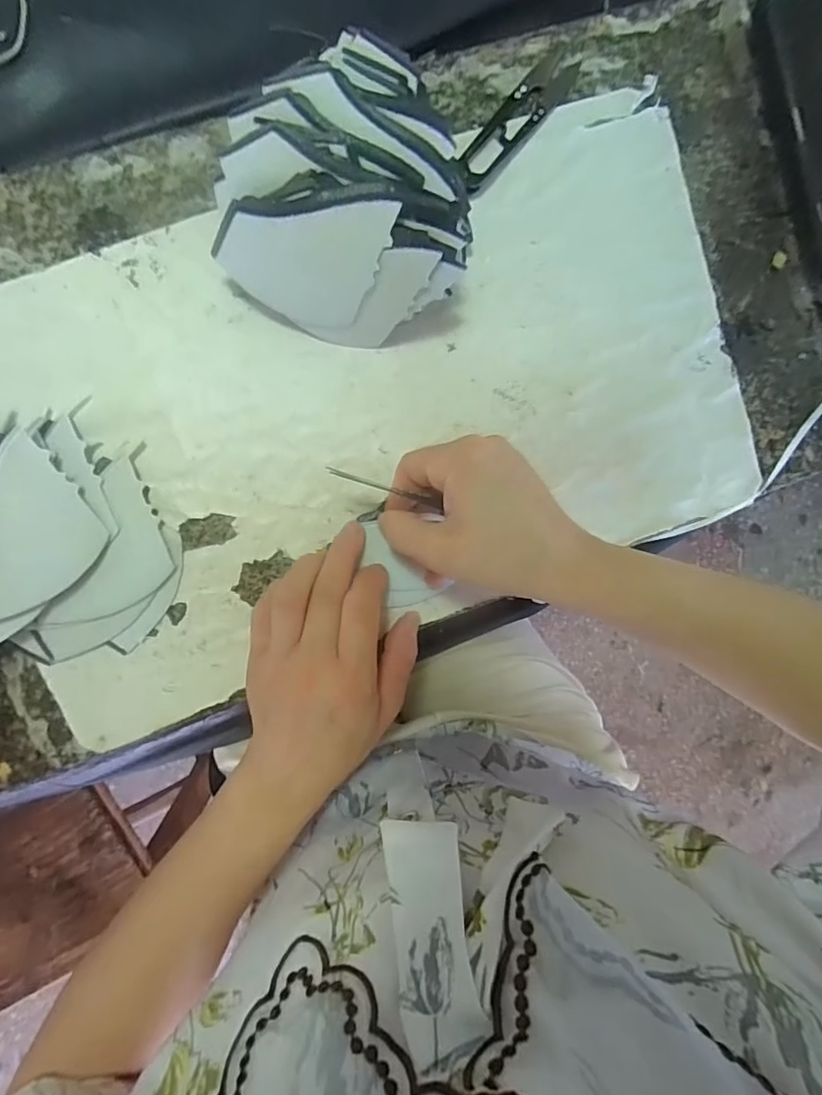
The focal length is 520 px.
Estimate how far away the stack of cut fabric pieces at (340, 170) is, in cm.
26.5
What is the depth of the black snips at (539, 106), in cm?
29.5
